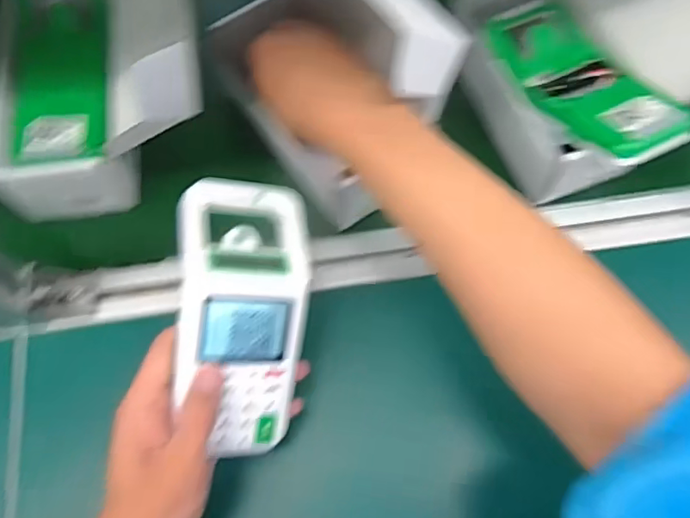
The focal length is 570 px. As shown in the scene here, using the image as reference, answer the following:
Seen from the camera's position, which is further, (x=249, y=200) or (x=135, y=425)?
(x=249, y=200)

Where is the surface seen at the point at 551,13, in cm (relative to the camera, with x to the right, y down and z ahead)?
(16.8, -20.0, 46.3)

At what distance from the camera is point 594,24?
46.0 cm

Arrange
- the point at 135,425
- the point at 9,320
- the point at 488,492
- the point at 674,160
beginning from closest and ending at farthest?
1. the point at 135,425
2. the point at 9,320
3. the point at 488,492
4. the point at 674,160

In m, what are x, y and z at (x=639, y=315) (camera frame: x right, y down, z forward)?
(0.157, 0.030, 0.304)

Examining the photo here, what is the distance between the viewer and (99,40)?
0.478m

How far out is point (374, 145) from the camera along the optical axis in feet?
1.141

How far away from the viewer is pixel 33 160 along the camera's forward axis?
0.429m

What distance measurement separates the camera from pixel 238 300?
1.133 ft

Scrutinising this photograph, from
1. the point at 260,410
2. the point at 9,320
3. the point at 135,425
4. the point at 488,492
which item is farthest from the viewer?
the point at 488,492

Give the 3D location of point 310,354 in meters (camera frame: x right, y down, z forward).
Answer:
(-0.031, 0.085, 0.510)

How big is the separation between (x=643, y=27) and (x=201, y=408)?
1.371 feet

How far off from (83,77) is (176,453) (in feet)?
1.034

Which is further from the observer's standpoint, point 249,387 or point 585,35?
point 585,35

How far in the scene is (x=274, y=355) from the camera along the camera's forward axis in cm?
36.1

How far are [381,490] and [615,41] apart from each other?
0.421 meters

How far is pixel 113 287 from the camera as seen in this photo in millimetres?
470

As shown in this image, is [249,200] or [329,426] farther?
[329,426]

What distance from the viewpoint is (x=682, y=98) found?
0.420 m

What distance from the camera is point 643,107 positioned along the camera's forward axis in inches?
15.86

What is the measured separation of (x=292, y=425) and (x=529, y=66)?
355 mm

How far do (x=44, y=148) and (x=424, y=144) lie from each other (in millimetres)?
291
